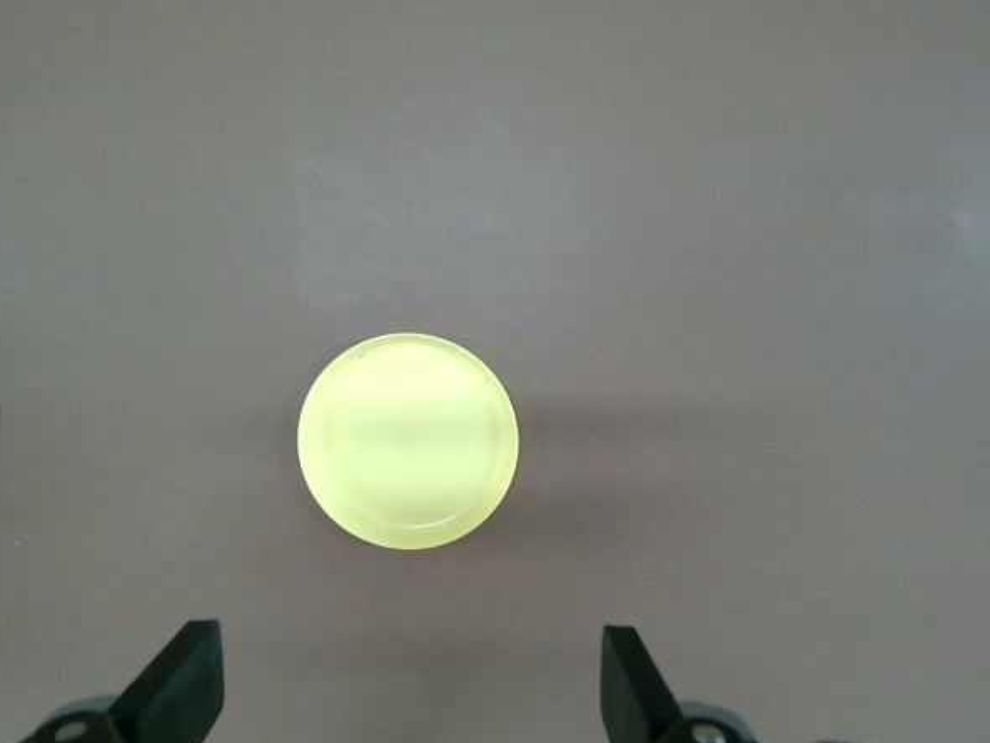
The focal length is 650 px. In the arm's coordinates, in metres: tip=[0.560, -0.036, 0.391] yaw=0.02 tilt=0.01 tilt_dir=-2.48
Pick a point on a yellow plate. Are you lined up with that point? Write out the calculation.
Yellow plate: at (409, 429)
Where the gripper would land: (447, 416)
Gap right in the image ≈ -0.032 m
Gap up in the image ≈ -0.011 m
Image right, in the arm's axes = (cos(yaw), sin(yaw)) = (cos(0.02), sin(0.02)) = (1.000, 0.020)
Image up, in the arm's axes = (-sin(yaw), cos(yaw)) = (-0.020, 1.000)
Move = gap right · image right + gap up · image up = -0.032 · (1.000, 0.020) + (-0.011) · (-0.020, 1.000) = (-0.032, -0.012) m
New position = tip + move = (0.560, -0.036) + (-0.032, -0.012) = (0.528, -0.048) m
Length of the move = √((-0.032)² + (-0.012)²) = 0.034 m
Lined up (within 0.02 m)? 0.034 ≥ 0.02, so no
